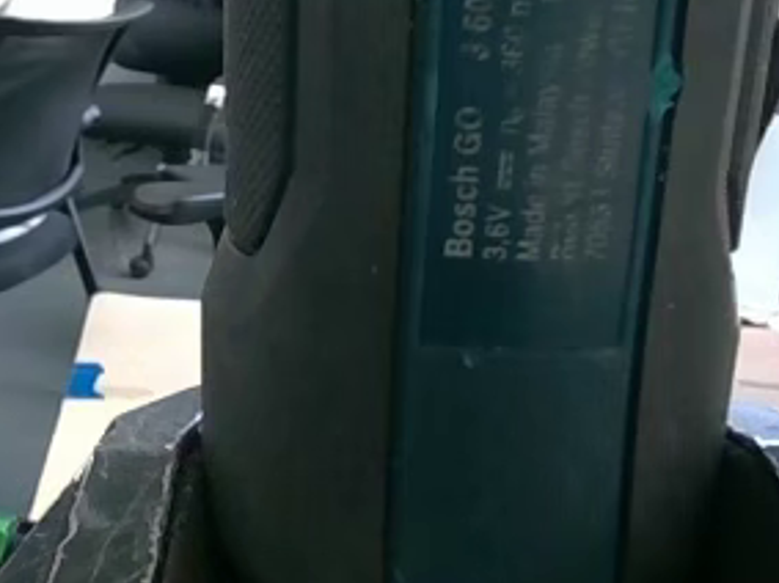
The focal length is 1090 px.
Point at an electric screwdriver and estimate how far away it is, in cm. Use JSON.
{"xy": [494, 130], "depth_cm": 6.0}
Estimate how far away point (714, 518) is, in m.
0.077
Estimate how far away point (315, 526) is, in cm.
7.0
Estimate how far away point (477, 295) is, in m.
0.063
